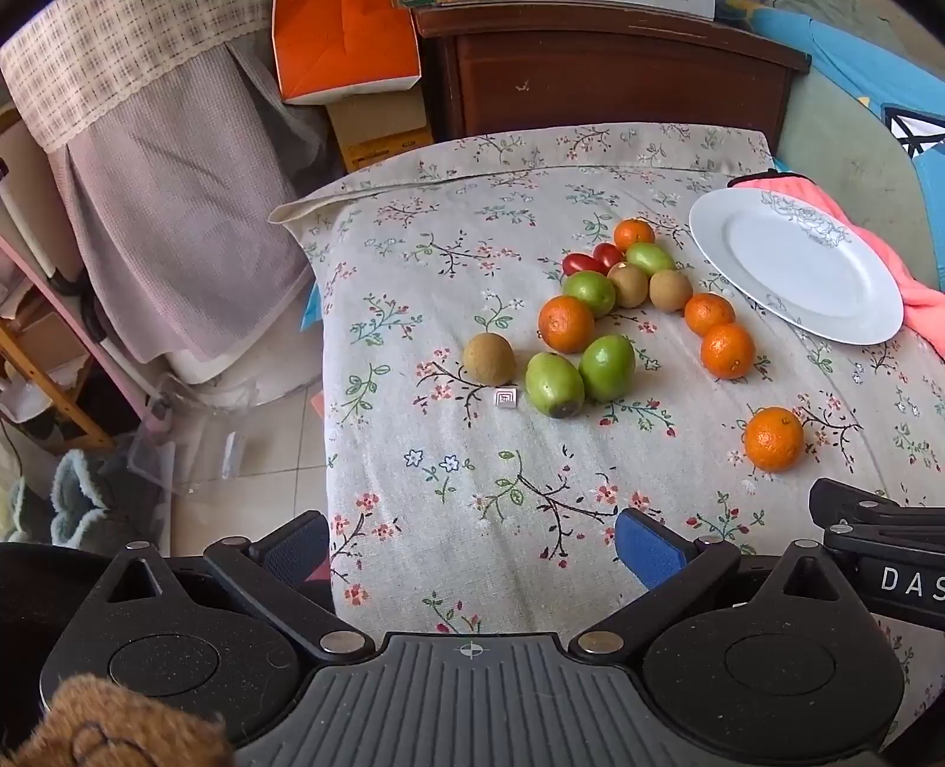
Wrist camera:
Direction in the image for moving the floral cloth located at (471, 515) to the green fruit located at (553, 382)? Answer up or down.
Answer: up
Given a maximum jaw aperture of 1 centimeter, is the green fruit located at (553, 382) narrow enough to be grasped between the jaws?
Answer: no
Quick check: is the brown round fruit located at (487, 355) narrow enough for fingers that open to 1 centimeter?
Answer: no
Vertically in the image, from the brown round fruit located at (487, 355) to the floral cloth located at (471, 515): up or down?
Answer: down
